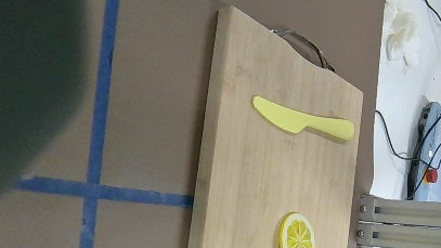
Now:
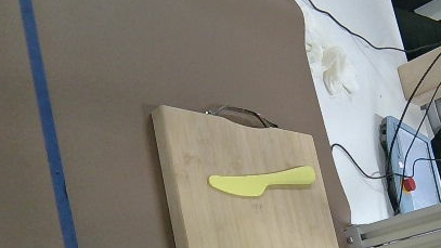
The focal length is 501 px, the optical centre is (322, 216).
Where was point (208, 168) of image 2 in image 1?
[256, 87]
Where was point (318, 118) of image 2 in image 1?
[373, 78]
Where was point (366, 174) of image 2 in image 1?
[394, 151]
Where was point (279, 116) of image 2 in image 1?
[338, 61]
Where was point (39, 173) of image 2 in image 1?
[91, 29]
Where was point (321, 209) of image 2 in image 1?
[347, 169]
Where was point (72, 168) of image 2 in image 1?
[124, 36]
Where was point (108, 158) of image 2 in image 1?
[163, 40]
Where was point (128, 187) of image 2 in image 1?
[172, 77]
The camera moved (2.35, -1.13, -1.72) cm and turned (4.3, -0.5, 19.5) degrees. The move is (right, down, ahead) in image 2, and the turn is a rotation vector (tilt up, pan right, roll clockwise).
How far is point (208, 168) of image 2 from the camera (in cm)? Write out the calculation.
Same point in image 1: (256, 87)
Lens distortion: small
With the camera's turn undone = (256, 87) rotated by (-4.3, 0.5, -19.5) degrees = (229, 154)
Parallax in x = 229 - 208 = 21 px
Pixels from centre = 229 - 322 = -93 px
Depth = (focal length * move right - pixels from centre * move ahead) / parallax = (501 * 2.35 - (-93) * (-1.72)) / 21 = (1177.35 - 159.96) / 21 = 1017.39 / 21 = 48.4 cm
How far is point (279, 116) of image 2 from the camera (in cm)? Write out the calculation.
Same point in image 1: (338, 61)
Lens distortion: small
With the camera's turn undone = (338, 61) rotated by (-4.3, 0.5, -19.5) degrees = (297, 103)
Parallax in x = 297 - 279 = 18 px
Pixels from centre = 297 - 322 = -25 px
Depth = (focal length * move right - pixels from centre * move ahead) / parallax = (501 * 2.35 - (-25) * (-1.72)) / 18 = (1177.35 - 43) / 18 = 1134.35 / 18 = 63.0 cm
